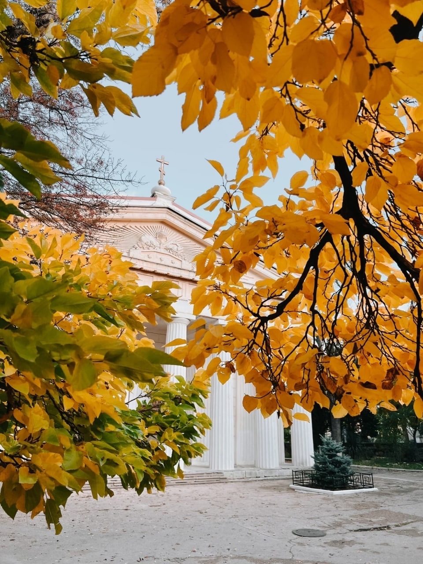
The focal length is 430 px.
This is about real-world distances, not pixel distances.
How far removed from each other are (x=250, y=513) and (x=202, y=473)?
666 centimetres

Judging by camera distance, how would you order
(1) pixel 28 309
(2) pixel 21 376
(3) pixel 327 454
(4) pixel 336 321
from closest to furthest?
(1) pixel 28 309 → (2) pixel 21 376 → (4) pixel 336 321 → (3) pixel 327 454

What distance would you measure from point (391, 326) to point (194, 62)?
1.88 meters

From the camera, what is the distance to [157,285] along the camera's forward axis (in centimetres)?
169

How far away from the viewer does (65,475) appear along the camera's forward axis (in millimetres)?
1142

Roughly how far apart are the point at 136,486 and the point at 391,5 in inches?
77.2

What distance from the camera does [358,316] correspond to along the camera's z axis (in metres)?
2.32

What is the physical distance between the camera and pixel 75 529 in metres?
7.63

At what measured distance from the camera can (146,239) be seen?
16.8 m

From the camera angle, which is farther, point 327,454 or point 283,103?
point 327,454

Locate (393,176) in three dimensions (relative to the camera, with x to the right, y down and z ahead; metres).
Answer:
(0.53, -0.31, 1.24)

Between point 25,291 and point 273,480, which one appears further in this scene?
point 273,480

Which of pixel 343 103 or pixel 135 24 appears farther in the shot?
pixel 135 24

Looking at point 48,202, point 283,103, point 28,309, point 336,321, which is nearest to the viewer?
point 28,309

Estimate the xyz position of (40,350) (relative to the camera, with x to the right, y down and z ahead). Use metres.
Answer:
(-0.27, 0.11, 0.67)

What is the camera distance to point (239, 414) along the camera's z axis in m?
20.6

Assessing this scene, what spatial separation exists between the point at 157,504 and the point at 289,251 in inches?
424

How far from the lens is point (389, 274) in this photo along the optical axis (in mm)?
2061

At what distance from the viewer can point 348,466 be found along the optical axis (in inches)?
603

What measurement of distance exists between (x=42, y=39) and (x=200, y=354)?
1219 millimetres

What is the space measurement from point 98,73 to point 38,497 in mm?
1162

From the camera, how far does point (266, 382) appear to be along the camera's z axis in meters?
1.79

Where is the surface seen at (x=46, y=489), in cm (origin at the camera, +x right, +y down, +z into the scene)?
(-48, 60, 124)
